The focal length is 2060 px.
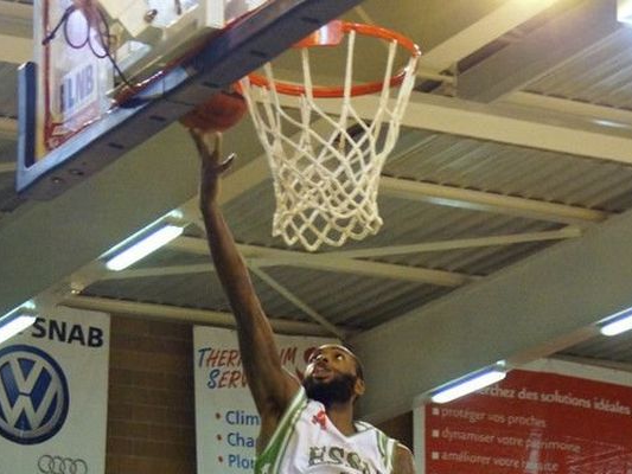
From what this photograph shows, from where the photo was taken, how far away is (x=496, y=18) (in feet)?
31.7

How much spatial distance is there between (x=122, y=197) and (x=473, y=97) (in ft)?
8.13

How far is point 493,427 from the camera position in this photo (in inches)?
657

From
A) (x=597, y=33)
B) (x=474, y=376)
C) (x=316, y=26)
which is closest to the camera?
(x=316, y=26)

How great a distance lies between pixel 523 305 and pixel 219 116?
7.48 m

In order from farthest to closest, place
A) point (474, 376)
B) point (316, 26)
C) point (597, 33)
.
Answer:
point (474, 376), point (597, 33), point (316, 26)

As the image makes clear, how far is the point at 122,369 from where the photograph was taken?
1591 cm

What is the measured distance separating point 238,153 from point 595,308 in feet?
11.0

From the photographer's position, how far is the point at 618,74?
11.9 meters

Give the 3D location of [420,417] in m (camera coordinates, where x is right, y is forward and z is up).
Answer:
(0.84, 16.61, -1.46)

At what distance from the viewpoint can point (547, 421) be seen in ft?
55.3

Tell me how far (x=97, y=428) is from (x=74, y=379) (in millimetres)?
408

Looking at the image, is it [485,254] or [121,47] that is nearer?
[121,47]

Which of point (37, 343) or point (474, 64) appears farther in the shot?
point (37, 343)

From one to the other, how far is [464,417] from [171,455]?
2.44m

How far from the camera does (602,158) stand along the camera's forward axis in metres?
11.7

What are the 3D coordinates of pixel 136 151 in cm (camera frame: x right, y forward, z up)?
(-106, 1214, 51)

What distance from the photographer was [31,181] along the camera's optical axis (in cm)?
788

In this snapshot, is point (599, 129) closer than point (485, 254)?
Yes

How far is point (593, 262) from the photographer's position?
13.9 m

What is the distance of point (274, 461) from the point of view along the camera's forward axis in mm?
7449

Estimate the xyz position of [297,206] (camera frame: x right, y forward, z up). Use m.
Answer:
(-0.08, 8.51, 0.13)

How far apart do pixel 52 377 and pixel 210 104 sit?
828 centimetres
